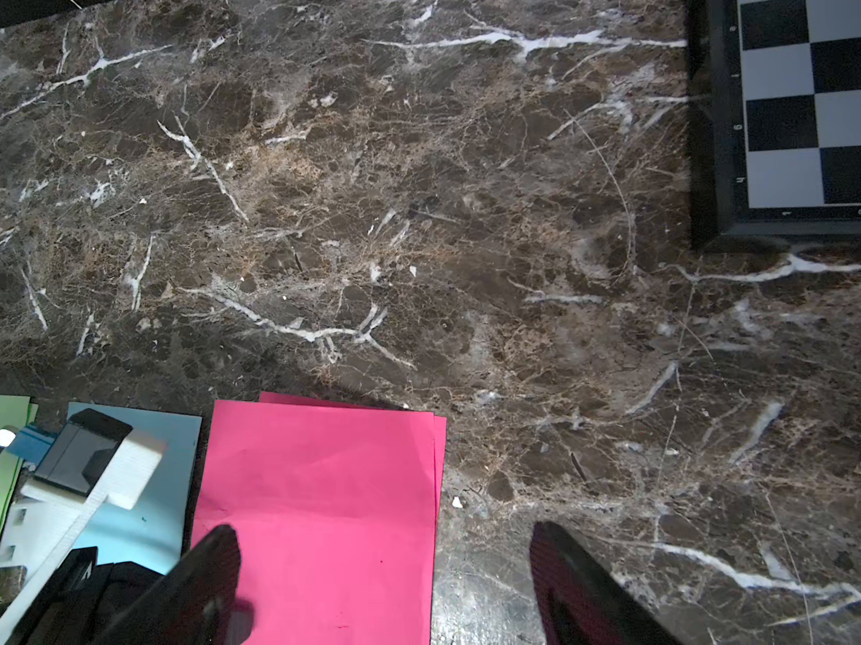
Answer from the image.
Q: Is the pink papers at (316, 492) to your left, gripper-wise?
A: yes
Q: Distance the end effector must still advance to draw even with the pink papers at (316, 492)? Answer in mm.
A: About 96 mm, forward only.
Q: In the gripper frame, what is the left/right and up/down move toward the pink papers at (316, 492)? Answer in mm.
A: You'd move 41 mm to the left and 95 mm down.
